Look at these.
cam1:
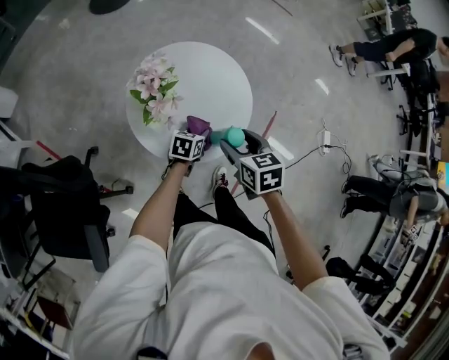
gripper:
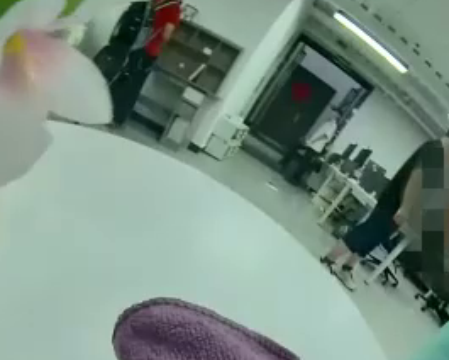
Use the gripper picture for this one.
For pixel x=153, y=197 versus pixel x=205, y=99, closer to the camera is pixel x=153, y=197.
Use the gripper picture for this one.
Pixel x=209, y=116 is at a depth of 10.7 ft.
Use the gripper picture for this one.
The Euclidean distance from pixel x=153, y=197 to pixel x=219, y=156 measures 10.9 ft.
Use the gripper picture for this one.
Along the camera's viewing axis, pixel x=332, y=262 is 6.7 ft out.
